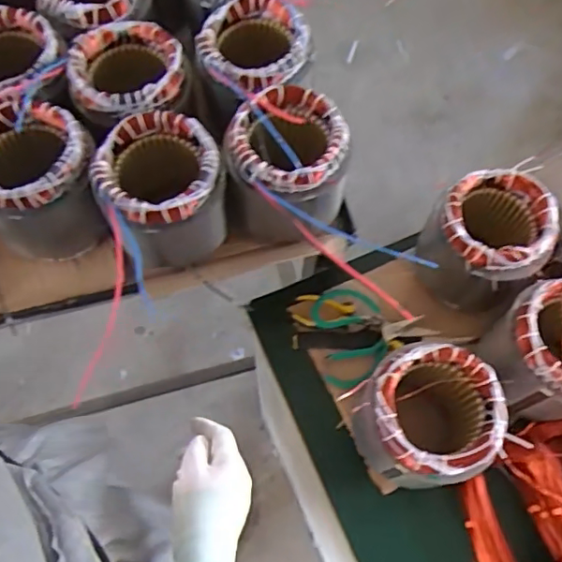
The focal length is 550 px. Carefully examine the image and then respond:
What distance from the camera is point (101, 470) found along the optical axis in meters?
0.53

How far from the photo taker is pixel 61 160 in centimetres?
63.0

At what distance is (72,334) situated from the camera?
1.57 m

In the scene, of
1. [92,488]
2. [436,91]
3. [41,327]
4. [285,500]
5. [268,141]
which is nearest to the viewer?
[92,488]

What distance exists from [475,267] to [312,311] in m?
0.23

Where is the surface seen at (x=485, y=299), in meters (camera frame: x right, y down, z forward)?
(0.293, 0.026, 0.789)

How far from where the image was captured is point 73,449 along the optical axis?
22.00 inches

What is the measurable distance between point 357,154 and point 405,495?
1.34 meters

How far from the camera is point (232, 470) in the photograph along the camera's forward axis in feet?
1.70

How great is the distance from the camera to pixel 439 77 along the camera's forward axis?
186.8 cm

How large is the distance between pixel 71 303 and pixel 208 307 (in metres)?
0.85

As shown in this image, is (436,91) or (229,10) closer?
(229,10)

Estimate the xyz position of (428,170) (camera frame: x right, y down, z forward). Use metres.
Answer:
(0.499, -0.376, 1.864)

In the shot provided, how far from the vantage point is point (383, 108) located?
185.6 cm

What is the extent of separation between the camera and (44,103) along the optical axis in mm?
672

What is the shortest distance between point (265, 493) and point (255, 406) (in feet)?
0.72

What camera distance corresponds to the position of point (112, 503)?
0.56 m

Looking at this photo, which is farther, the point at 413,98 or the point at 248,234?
the point at 413,98

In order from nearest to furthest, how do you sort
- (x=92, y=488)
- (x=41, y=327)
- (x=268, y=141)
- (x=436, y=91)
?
(x=92, y=488) → (x=268, y=141) → (x=41, y=327) → (x=436, y=91)

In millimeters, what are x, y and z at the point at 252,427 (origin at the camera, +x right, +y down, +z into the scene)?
(-76, 388, 1457)

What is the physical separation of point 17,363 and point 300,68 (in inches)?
48.77

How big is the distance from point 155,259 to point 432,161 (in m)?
1.34
